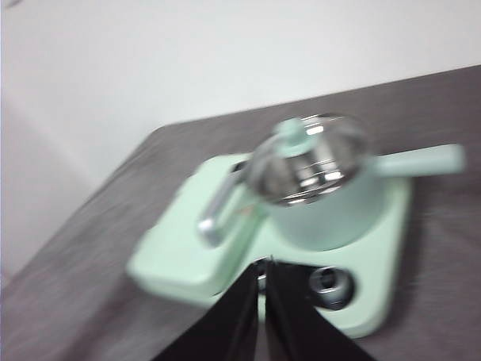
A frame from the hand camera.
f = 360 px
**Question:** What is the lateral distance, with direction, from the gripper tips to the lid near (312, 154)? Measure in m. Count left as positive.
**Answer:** -0.061

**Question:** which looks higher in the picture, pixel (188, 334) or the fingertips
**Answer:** the fingertips

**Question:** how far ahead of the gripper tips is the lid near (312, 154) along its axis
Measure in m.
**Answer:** 0.299

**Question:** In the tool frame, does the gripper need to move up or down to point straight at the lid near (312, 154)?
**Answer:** down

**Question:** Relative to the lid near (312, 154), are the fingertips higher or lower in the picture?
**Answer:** lower

